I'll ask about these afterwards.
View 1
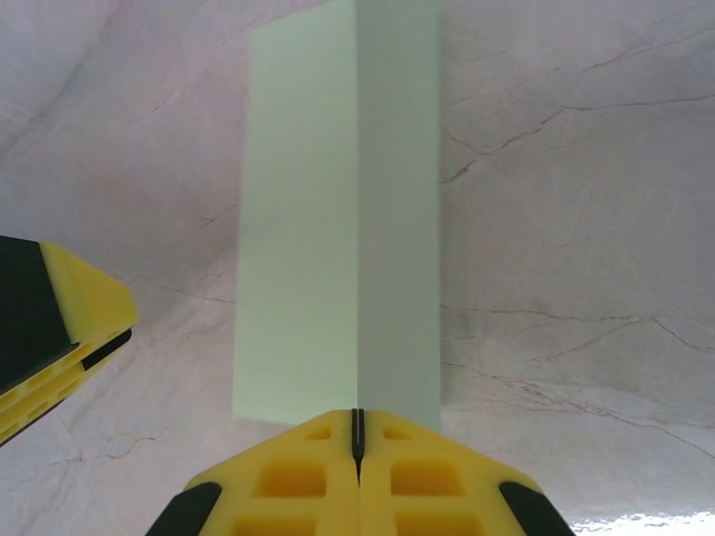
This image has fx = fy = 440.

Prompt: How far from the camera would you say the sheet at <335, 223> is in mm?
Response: 186 millimetres

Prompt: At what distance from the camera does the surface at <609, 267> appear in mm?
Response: 161 millimetres

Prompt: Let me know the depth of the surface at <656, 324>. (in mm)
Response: 154 millimetres

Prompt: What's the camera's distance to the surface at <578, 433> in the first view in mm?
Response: 158 millimetres

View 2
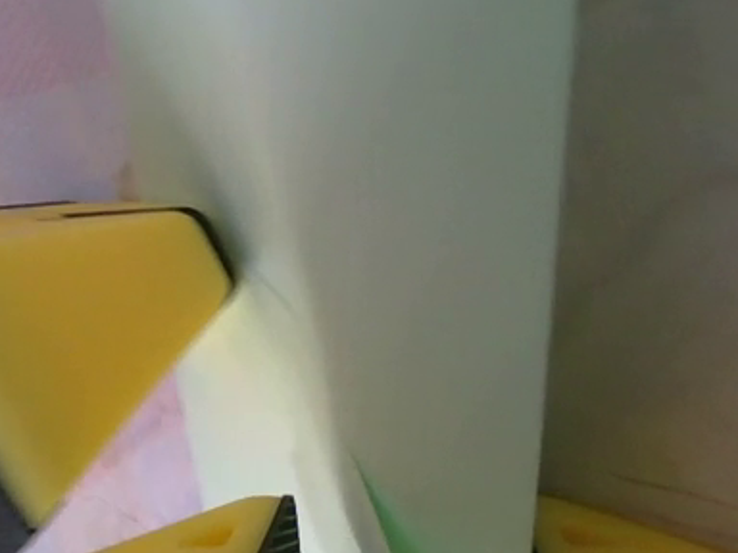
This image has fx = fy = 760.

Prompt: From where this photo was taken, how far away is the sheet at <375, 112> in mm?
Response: 80 millimetres

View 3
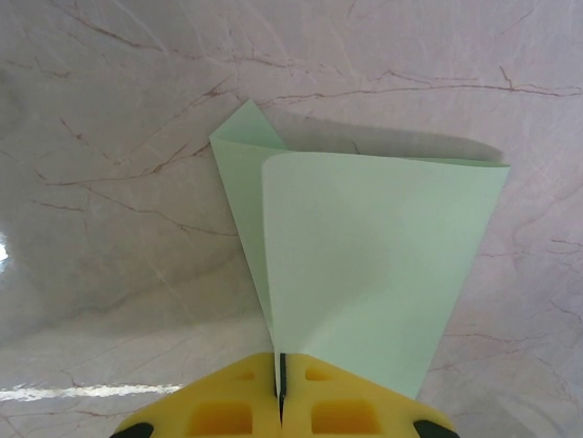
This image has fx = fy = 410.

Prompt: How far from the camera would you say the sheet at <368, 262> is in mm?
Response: 113 millimetres

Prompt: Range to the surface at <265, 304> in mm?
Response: 107 millimetres

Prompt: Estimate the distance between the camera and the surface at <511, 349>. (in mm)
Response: 167 millimetres

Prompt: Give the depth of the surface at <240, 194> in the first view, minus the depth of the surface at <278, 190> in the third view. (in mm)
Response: 128 millimetres

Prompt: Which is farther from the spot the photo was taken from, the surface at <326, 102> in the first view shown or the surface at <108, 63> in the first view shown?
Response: The surface at <108, 63> in the first view shown

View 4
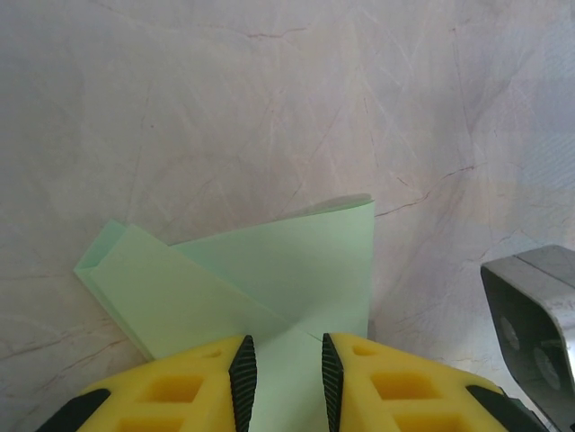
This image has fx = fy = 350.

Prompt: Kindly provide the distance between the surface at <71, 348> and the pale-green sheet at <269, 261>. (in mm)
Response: 47 millimetres

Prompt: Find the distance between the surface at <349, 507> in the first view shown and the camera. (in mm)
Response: 57 millimetres

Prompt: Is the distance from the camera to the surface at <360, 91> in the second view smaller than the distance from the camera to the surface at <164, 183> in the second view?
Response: Yes

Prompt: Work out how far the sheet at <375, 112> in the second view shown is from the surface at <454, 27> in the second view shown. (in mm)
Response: 14 millimetres

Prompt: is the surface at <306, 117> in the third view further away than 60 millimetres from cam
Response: Yes

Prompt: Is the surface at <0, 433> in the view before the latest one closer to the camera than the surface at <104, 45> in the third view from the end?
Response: Yes

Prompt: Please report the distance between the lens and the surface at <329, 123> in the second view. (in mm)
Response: 86 millimetres

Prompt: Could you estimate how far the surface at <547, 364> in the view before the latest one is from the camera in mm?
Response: 186 millimetres

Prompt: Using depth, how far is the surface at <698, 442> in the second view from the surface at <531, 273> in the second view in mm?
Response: 23 millimetres

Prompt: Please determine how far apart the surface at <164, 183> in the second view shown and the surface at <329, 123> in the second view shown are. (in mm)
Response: 45 millimetres

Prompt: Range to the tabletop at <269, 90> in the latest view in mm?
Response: 81 millimetres

